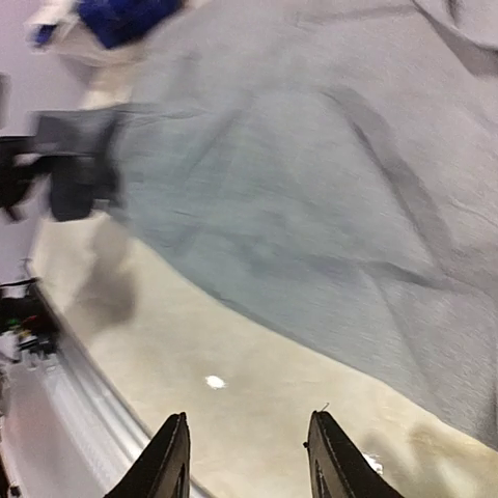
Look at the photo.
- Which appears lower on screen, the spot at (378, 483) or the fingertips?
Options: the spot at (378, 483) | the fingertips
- the spot at (378, 483)
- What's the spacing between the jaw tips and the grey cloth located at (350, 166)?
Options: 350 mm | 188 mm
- 188 mm
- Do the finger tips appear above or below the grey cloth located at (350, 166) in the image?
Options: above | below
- below
